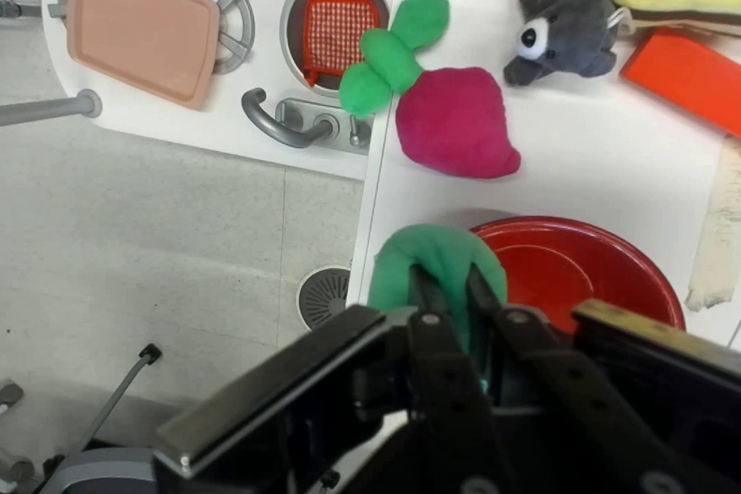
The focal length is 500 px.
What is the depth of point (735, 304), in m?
0.309
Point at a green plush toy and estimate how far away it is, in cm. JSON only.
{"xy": [442, 248], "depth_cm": 17.3}
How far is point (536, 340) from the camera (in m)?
0.120
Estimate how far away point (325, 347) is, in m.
0.111
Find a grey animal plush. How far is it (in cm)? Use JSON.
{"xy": [567, 33], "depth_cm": 23.6}
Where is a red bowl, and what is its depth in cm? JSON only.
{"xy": [570, 263], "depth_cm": 32.6}
